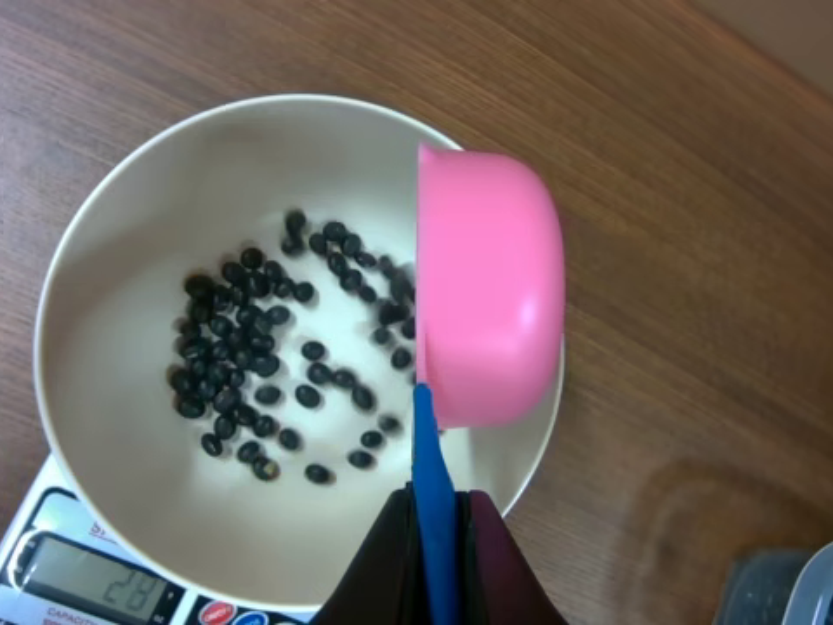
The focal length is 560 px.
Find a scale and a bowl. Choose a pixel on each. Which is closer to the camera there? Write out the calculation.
Scale: pixel (63, 578), depth ≈ 22.6 cm
Bowl: pixel (245, 539), depth ≈ 19.9 cm
Compare the depths: 19.9 < 22.6
Answer: bowl
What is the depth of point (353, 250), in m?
0.248
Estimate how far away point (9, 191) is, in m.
0.257
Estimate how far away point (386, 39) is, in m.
0.317
